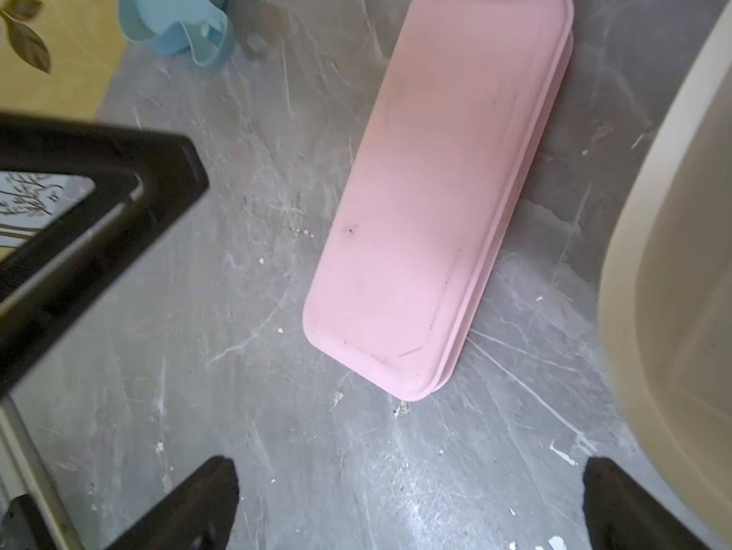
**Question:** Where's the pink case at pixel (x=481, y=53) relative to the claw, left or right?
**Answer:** Right.

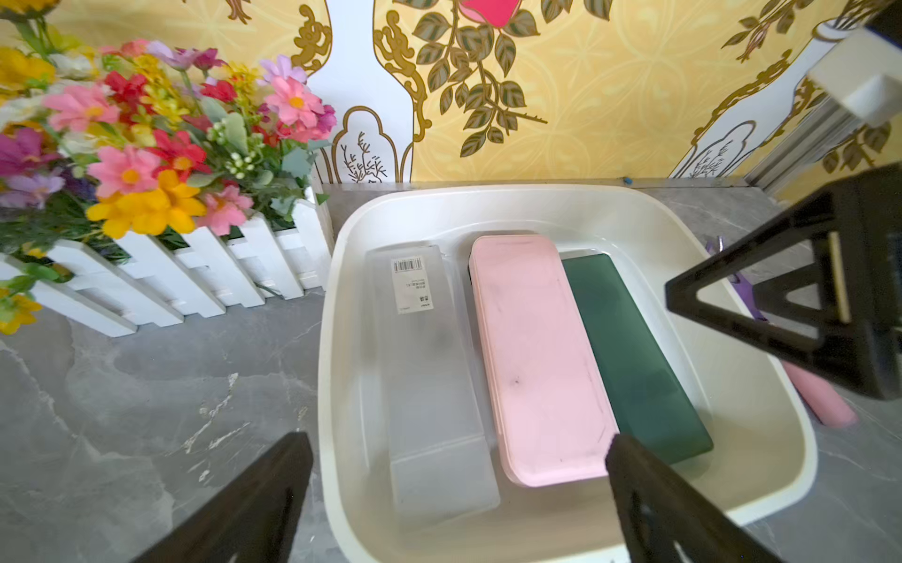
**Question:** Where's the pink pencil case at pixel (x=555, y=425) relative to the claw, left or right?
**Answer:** Right.

